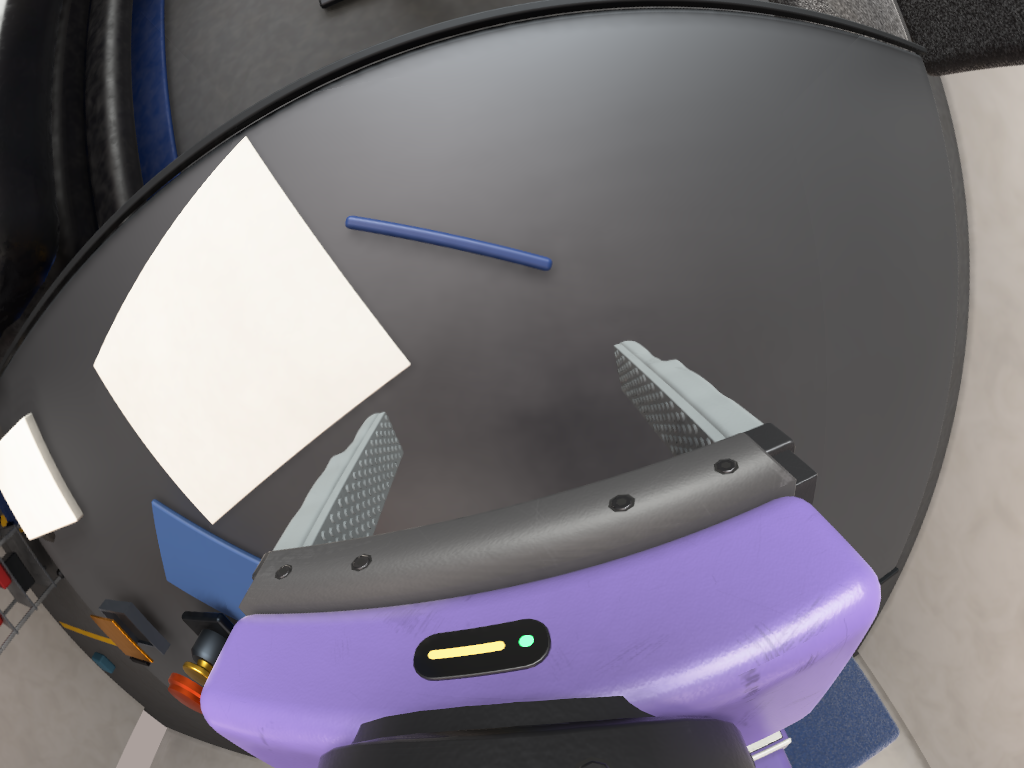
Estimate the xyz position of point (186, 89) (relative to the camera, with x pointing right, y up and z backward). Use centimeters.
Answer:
(-108.5, 98.2, -75.2)

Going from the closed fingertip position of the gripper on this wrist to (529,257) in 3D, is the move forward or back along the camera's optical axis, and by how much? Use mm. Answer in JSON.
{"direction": "forward", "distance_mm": 130}

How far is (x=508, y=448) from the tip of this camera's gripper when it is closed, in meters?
0.207

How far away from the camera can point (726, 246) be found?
32.5cm

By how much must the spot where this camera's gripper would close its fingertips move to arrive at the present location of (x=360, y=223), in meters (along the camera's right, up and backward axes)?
(-0.122, 0.141, -0.112)

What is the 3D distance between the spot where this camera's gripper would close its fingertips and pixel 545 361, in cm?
17.7

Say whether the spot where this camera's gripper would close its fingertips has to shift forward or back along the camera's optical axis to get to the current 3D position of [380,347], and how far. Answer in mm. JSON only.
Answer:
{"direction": "forward", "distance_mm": 157}

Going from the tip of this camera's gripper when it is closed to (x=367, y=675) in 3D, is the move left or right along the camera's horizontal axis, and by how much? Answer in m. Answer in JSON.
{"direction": "left", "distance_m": 0.016}

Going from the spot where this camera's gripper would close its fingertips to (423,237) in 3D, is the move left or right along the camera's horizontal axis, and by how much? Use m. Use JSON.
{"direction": "left", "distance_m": 0.068}

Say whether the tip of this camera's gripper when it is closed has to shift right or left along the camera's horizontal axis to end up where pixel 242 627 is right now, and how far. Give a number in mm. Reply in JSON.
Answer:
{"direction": "left", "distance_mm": 47}

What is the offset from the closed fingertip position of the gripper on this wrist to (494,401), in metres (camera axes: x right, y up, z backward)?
(-0.012, -0.008, -0.182)

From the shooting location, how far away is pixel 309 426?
14.39 inches

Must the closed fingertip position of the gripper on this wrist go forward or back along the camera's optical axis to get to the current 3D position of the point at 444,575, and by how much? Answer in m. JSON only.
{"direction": "back", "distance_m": 0.124}

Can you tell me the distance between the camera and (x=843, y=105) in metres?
0.264

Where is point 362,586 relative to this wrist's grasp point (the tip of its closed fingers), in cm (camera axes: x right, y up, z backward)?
(-2.3, -2.8, 12.3)

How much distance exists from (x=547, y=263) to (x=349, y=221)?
0.170 meters

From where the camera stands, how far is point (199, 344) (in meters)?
0.329

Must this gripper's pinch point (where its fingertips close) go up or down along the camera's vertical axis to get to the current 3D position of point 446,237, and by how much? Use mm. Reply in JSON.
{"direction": "up", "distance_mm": 127}
